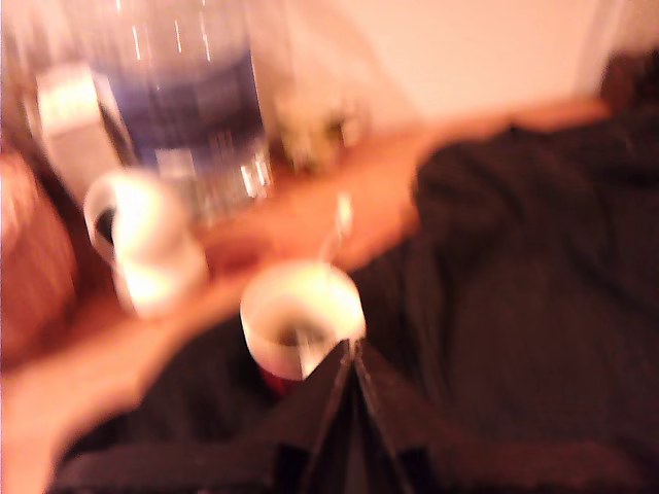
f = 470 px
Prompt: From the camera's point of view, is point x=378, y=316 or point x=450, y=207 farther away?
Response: Point x=450, y=207.

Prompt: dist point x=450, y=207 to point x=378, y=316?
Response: 15.1 cm.

